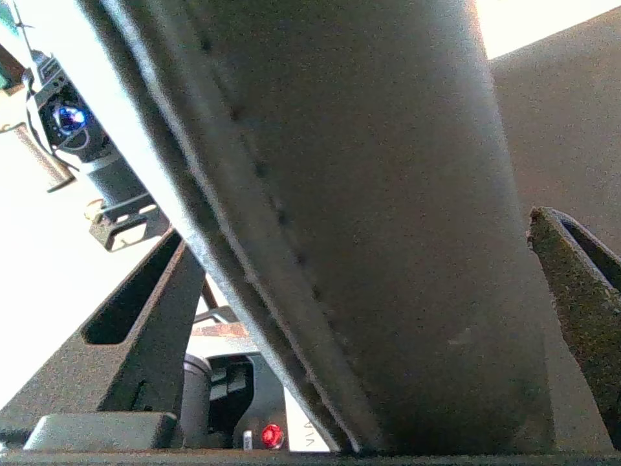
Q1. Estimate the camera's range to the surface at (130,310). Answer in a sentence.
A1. Along the camera's viewing axis, the surface at (130,310) is 9.1 cm out.

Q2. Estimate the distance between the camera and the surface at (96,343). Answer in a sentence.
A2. The surface at (96,343) sits 8.3 cm from the camera.

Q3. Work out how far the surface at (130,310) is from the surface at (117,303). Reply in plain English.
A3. Straight-line distance, the surface at (130,310) to the surface at (117,303): 0.4 cm.

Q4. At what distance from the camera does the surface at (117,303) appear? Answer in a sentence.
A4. Measured from the camera, the surface at (117,303) is 8.8 cm away.

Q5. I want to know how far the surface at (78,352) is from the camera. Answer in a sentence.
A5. As far as I can tell, the surface at (78,352) is 7.6 cm from the camera.

